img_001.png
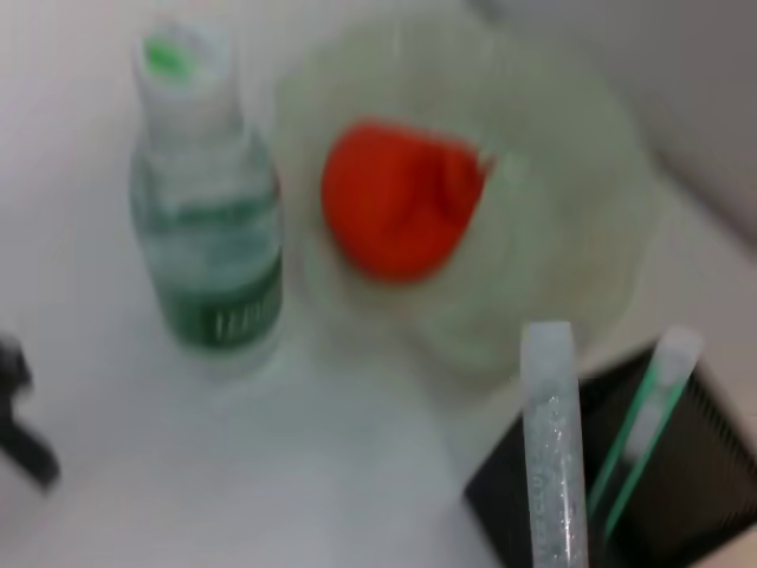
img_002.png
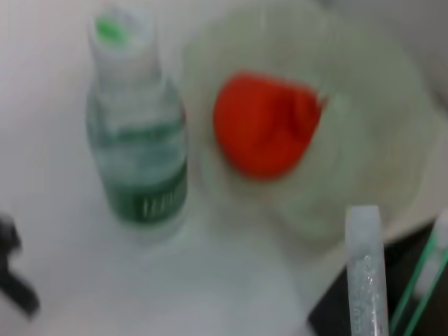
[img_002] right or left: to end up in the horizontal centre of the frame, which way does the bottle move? Right
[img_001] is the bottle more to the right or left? Left
